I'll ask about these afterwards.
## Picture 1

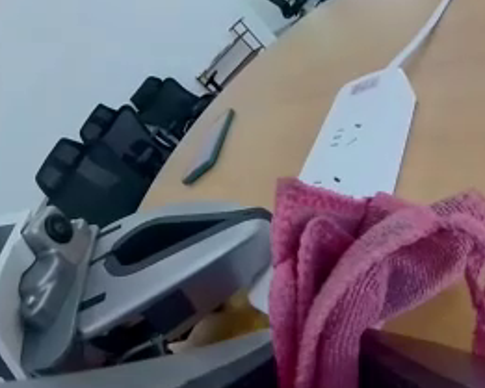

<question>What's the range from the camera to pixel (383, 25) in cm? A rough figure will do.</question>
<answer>31 cm.</answer>
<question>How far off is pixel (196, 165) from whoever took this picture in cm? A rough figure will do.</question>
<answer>Maybe 49 cm.</answer>
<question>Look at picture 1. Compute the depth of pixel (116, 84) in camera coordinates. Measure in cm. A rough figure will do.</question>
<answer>250 cm from the camera.</answer>
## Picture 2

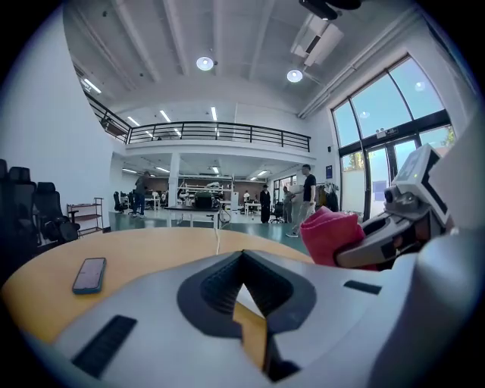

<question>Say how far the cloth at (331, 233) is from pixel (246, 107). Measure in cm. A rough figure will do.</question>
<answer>Straight line: 586 cm.</answer>
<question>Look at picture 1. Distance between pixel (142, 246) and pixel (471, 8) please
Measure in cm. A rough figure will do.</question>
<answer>Roughly 37 cm.</answer>
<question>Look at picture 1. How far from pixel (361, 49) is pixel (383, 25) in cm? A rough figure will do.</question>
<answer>Looks like 6 cm.</answer>
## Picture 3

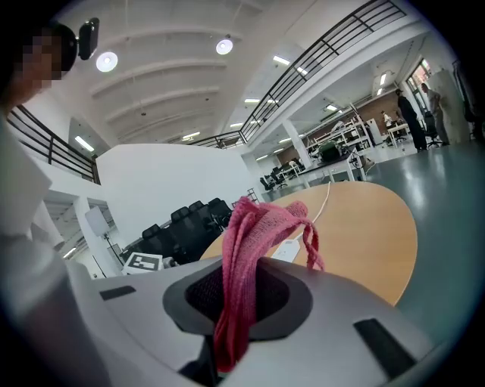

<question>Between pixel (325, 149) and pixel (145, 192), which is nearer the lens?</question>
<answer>Pixel (325, 149) is closer to the camera.</answer>
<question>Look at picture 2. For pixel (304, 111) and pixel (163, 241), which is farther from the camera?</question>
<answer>Farther: pixel (304, 111)</answer>
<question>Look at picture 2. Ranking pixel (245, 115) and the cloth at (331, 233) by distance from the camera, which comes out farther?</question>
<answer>It's pixel (245, 115).</answer>
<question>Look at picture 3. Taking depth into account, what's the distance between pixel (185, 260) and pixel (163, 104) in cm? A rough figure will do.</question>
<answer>I get 603 cm.</answer>
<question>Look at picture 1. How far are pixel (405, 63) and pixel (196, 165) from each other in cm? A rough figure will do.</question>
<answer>That's roughly 36 cm.</answer>
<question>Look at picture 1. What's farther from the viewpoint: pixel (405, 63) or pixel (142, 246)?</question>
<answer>Pixel (405, 63), it's more distant.</answer>
